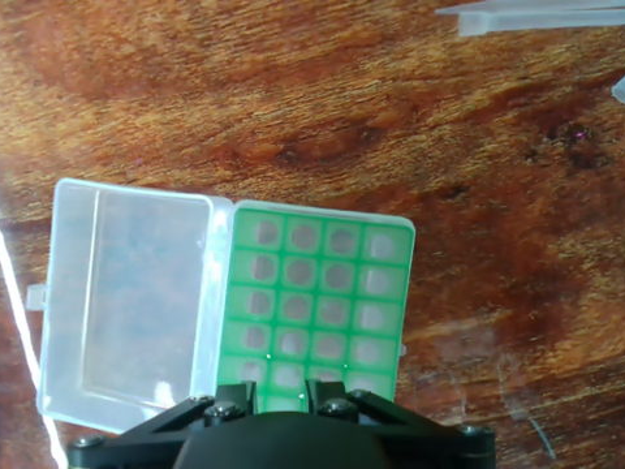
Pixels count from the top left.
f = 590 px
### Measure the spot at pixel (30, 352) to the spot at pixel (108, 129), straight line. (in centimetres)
16.5

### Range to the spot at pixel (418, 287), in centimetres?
41.0

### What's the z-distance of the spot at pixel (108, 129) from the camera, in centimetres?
39.7

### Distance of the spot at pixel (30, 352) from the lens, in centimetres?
40.9

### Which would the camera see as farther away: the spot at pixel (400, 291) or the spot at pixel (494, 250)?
spot at pixel (494, 250)

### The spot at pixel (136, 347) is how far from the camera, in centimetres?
40.8

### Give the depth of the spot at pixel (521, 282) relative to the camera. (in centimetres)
41.0

